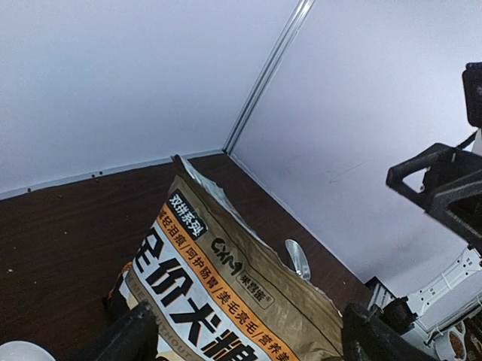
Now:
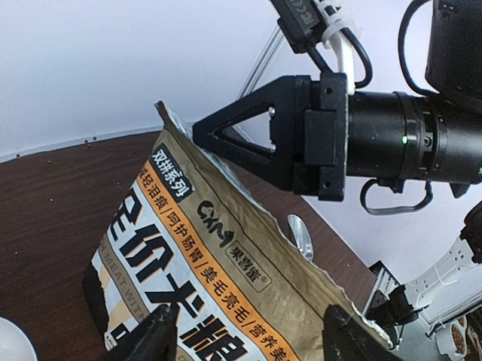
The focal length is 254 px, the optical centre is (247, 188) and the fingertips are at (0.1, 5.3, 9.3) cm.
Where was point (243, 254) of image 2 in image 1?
[250, 280]
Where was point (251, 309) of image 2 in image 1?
[259, 323]
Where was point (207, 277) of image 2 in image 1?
[222, 299]
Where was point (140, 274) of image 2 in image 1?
[165, 300]
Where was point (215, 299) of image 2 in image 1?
[229, 317]
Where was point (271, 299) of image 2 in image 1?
[275, 314]
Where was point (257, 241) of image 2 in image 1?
[260, 270]
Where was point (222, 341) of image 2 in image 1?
[237, 349]
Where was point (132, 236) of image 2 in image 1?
[157, 268]
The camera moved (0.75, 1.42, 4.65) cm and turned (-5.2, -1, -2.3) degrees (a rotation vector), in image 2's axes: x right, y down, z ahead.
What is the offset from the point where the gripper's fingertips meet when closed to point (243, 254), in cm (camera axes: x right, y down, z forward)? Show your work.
Same point in image 1: (250, 280)
Lens distortion: small
Without the rotation = (250, 280) rotated by (5.2, 1, 2.3) degrees = (251, 255)
Parallax in x = 251 − 243 = 8 px, too small to triangulate
Depth by eye ≈ 16.6 cm
Right of the camera = (x − centre x) × depth ÷ focal length = (243 − 247) × 16.6 ÷ 254 = -0.3 cm
Down from the camera = (y − centre y) × depth ÷ focal length = (254 − 188) × 16.6 ÷ 254 = 4.3 cm
From the fingertips = (right, down, depth) − fingertips = (-0.3, 4.3, 16.6) − (0.1, 5.3, 9.3) = (-0.4, -1.0, 7.3) cm
Between the fingers? no
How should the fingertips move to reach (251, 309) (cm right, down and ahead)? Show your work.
Same point in image 1: (259, 323)
Lens distortion: too large to triangulate
Depth by eye ≈ 15.7 cm
Right of the camera ≈ 0.3 cm
Down from the camera ≈ 8.1 cm
From the fingertips = (right, down, depth) − fingertips = (0.3, 8.1, 15.7) − (0.1, 5.3, 9.3) = (0.2, 2.8, 6.4) cm
Between the fingers? no
